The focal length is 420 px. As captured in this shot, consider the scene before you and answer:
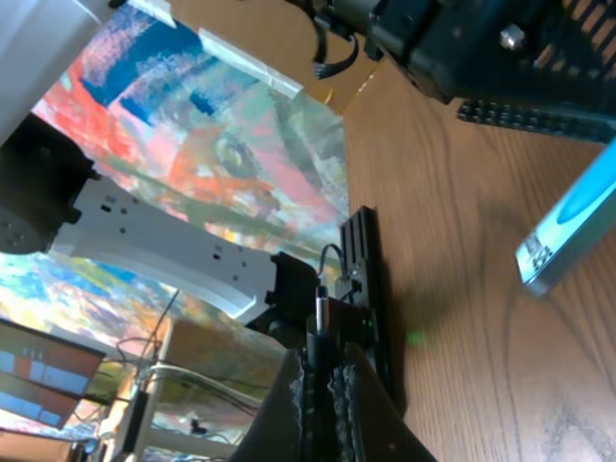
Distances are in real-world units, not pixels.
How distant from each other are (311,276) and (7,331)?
126.7cm

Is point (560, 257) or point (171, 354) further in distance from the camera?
point (171, 354)

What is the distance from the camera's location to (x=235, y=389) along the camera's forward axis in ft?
5.56

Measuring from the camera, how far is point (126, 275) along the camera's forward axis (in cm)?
138.0

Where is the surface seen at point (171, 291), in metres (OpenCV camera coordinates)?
(-0.469, 0.210, 1.434)

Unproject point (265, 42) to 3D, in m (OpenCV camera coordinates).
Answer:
(-0.084, -0.368, 0.810)

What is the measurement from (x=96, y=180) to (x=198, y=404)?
69.53 inches

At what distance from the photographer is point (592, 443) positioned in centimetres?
27.2

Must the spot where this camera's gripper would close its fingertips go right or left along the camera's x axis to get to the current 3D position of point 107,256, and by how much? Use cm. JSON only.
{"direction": "left", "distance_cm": 17.0}

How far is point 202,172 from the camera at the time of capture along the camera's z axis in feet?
3.53

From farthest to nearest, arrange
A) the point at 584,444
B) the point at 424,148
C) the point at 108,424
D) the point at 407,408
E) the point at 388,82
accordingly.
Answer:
the point at 108,424
the point at 388,82
the point at 424,148
the point at 407,408
the point at 584,444

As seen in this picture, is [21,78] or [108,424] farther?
[108,424]

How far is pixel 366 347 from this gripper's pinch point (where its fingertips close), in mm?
394

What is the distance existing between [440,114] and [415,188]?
0.11m

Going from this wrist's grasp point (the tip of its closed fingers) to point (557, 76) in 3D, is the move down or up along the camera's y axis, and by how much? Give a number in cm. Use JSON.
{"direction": "up", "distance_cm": 7.9}

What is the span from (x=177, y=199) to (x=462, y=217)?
87.4cm

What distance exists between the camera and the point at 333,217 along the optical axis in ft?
3.88

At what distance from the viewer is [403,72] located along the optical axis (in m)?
0.14

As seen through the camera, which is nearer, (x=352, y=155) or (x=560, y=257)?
(x=560, y=257)

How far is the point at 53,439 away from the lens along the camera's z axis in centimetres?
292.0

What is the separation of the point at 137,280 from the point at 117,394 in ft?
2.79

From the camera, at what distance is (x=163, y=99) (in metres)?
0.92

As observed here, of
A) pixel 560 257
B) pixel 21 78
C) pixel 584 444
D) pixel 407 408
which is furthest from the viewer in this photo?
pixel 407 408

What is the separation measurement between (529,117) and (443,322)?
0.910 ft

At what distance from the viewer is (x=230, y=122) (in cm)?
95.8

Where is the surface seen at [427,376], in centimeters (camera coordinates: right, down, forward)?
(12.1, 14.7, 41.7)

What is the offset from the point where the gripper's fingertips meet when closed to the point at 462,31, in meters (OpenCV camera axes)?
(0.044, -0.091, 0.023)
